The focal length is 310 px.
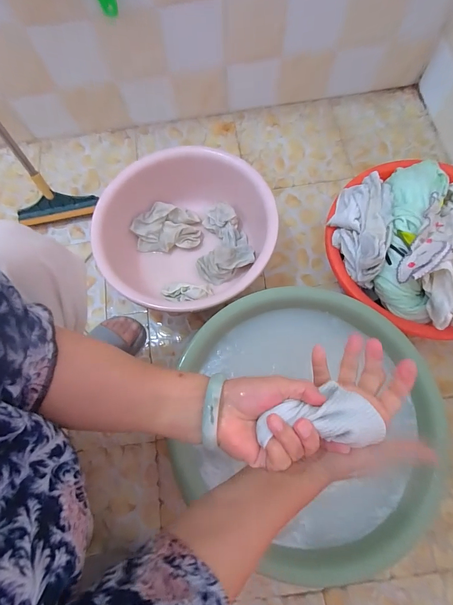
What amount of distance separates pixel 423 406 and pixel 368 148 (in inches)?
28.19

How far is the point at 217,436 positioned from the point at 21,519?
0.16m

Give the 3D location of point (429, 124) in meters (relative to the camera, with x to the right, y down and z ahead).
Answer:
(0.586, -0.512, 0.890)

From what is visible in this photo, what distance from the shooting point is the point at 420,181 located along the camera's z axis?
1.973 ft

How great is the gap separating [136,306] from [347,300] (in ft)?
1.62

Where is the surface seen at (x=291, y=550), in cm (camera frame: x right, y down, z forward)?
(10.2, 38.7, 48.2)

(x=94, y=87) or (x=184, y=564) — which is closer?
(x=184, y=564)

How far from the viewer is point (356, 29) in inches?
29.00

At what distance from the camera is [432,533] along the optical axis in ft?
1.93

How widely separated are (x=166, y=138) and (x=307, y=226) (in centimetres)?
50.3

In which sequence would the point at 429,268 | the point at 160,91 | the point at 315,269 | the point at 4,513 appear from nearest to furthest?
the point at 4,513 → the point at 429,268 → the point at 315,269 → the point at 160,91

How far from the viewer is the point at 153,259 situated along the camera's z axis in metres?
0.80

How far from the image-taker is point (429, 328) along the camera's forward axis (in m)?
0.58

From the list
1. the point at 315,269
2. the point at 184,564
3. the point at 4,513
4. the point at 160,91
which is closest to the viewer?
the point at 4,513

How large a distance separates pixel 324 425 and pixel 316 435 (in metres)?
0.01

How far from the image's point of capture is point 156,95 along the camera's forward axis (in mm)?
867

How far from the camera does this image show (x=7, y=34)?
668mm

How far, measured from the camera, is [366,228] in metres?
0.59

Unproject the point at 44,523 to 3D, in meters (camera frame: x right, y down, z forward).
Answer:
(-0.131, 0.159, 0.222)

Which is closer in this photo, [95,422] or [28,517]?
[28,517]

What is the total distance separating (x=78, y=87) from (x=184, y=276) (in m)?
0.57

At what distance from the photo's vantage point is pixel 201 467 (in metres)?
0.54
